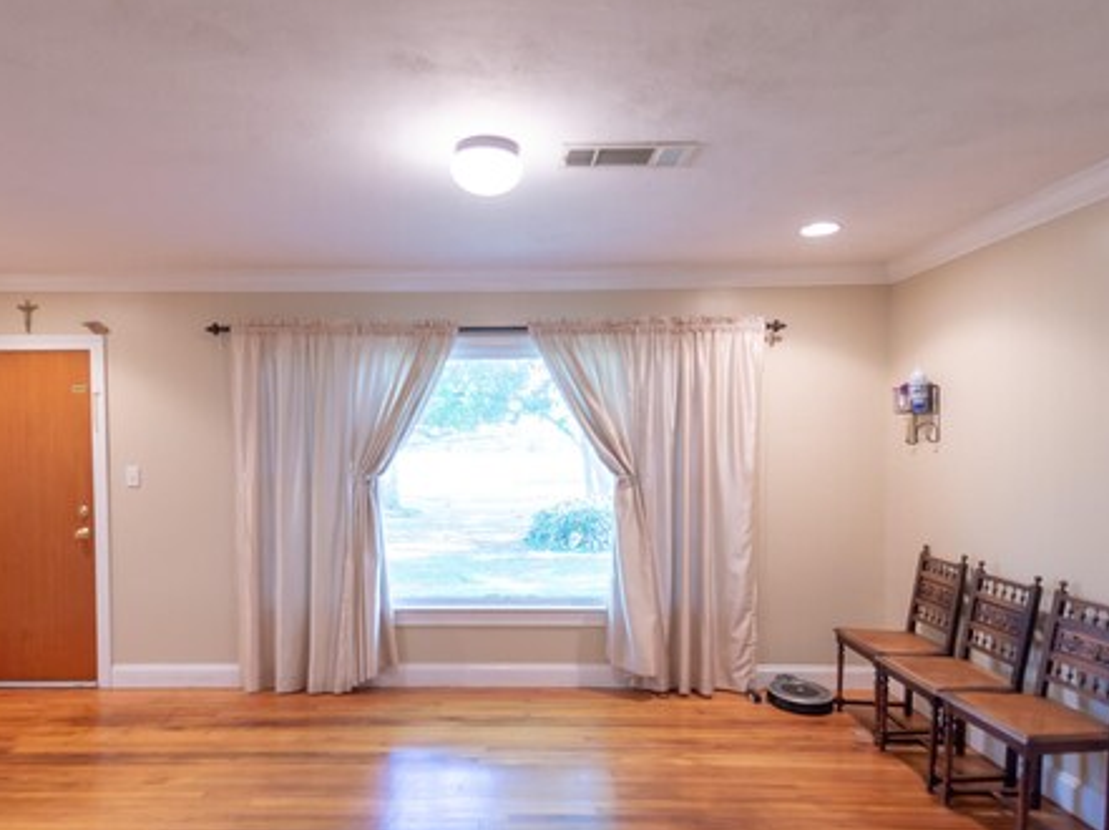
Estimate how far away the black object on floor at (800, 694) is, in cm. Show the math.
Edges: (765, 686), (834, 709)
True size: about 39.0 cm
Size in the image = sqrt((834 - 765)^2 + (709 - 686)^2) = 73 px
Focal length: about 690 px
Distance from the camera = focal length * true size / size in the image = 690 * 39.0 / 73 = 368.6 cm
